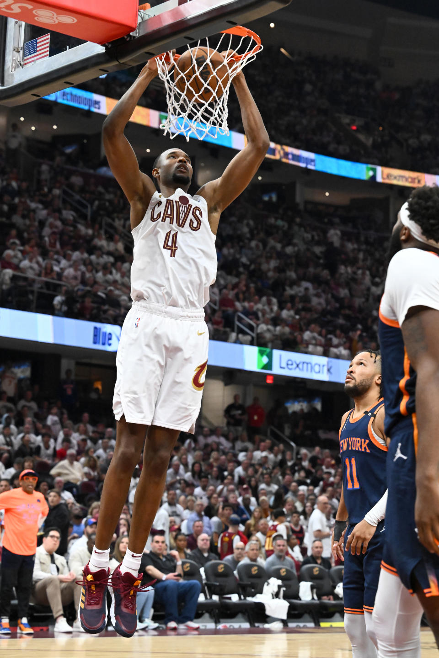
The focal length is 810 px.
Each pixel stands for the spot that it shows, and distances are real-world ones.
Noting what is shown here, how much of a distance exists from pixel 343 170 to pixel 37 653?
70.6 ft

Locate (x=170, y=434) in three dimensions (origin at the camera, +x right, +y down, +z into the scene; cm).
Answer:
(-26, 55, 422)

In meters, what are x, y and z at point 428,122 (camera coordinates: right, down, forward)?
(7.49, -7.41, 28.91)

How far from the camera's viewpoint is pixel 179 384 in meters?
4.22

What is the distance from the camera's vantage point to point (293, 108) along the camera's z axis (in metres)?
27.1

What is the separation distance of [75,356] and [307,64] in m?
13.7

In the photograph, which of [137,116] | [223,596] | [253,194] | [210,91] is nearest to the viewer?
[210,91]

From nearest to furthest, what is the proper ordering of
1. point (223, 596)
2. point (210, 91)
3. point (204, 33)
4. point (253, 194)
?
point (204, 33) → point (210, 91) → point (223, 596) → point (253, 194)

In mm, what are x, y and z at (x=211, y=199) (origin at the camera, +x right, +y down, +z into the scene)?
(-48, -735, 4578)

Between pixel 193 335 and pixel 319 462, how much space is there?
15.4 meters

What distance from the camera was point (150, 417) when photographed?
13.6ft

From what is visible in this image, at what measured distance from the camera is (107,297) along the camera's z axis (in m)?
17.8

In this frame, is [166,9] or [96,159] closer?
[166,9]

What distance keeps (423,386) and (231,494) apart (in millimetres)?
11889

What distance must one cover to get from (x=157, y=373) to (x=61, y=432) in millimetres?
11564

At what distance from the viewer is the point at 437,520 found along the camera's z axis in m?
2.52

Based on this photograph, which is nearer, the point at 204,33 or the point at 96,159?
the point at 204,33

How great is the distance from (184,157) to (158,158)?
0.20m

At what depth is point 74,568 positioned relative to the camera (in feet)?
32.8

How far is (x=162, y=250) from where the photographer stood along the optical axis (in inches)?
169

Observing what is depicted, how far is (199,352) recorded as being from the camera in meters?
4.31

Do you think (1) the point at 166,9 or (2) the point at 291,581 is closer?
(1) the point at 166,9

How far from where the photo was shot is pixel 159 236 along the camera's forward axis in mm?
4305
